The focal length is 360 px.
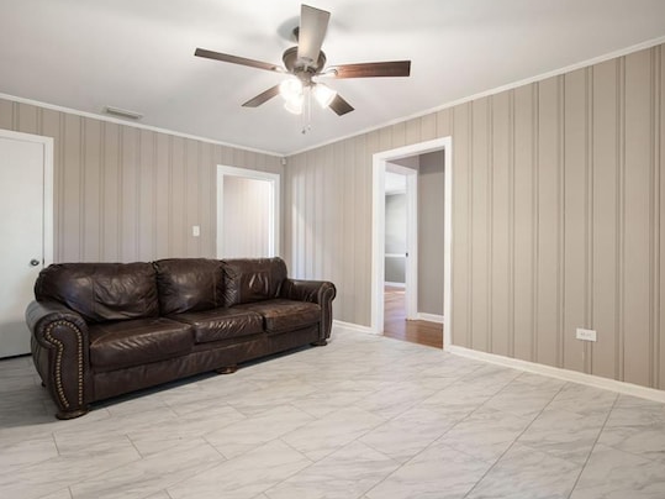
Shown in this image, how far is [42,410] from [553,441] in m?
3.17

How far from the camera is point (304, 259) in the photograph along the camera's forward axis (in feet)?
17.7

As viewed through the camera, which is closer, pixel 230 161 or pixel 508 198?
pixel 508 198

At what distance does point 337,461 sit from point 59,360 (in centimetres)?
179

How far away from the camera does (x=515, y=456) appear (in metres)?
1.92

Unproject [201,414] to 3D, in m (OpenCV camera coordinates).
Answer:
(-0.86, 1.08, 2.30)

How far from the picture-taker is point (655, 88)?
2.65 metres

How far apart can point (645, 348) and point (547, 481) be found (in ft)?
5.32

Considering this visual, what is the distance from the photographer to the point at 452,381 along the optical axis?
2.97 m

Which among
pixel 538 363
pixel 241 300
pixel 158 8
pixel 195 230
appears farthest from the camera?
pixel 195 230

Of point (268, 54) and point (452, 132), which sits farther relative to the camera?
point (452, 132)

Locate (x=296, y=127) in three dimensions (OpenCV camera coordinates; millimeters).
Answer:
(-448, -1494, 4398)

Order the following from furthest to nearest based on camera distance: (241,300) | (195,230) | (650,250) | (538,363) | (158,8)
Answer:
(195,230) → (241,300) → (538,363) → (650,250) → (158,8)

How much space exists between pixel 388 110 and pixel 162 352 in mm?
3173

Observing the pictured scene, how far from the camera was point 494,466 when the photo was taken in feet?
5.98

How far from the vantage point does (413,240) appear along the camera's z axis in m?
5.53

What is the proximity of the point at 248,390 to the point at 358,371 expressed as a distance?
3.22 feet

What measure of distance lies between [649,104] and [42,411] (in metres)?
4.69

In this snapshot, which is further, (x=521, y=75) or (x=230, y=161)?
(x=230, y=161)

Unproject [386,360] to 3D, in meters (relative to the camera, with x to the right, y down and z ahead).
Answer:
(0.52, 1.07, 3.49)

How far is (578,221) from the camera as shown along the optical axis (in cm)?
298

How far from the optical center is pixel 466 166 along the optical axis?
11.9ft

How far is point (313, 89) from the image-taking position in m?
2.53
